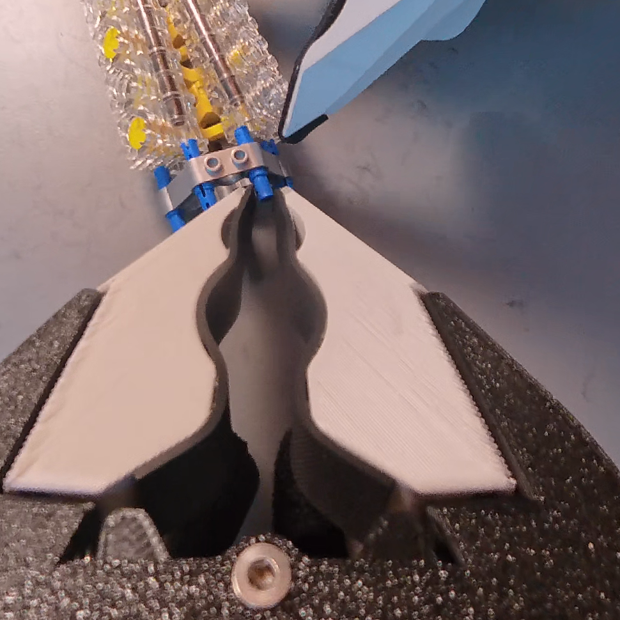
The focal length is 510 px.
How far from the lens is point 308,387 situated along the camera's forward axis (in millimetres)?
80

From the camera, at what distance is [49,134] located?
159 millimetres

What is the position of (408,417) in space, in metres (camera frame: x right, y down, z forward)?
(0.013, 0.015, 0.077)

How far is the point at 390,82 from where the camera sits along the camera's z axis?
18.5 centimetres

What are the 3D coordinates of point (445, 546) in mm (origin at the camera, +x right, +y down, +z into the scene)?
(15, 27, 65)

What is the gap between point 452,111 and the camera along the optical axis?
0.614 feet

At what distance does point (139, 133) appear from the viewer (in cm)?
14.7

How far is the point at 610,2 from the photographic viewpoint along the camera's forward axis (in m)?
0.21

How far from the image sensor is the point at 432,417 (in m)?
0.08

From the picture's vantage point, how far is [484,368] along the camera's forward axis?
3.36 inches

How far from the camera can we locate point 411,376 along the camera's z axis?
83 millimetres

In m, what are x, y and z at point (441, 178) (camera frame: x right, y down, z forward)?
(0.046, -0.048, 0.182)
